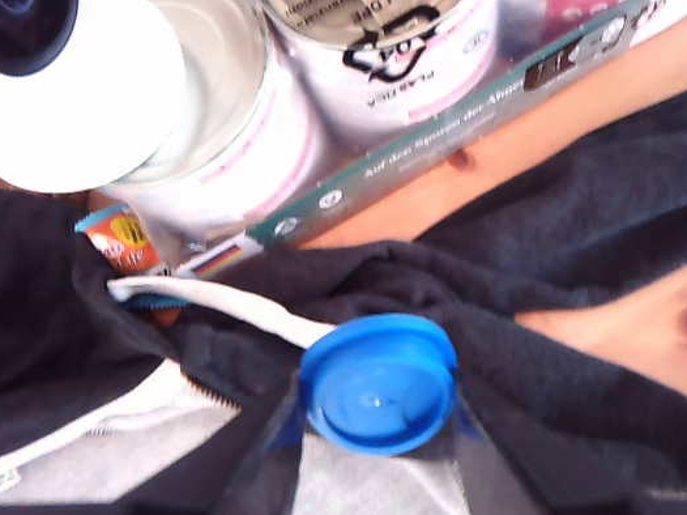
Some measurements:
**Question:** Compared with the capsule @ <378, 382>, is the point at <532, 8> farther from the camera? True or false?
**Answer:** true

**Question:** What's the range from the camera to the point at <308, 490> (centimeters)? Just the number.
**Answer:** 28.9

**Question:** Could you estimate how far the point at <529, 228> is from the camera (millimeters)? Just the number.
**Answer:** 262

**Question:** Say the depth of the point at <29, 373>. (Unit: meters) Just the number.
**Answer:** 0.296

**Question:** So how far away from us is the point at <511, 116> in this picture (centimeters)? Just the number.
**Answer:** 30.7

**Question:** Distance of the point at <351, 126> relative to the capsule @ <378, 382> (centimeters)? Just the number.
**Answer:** 17.9

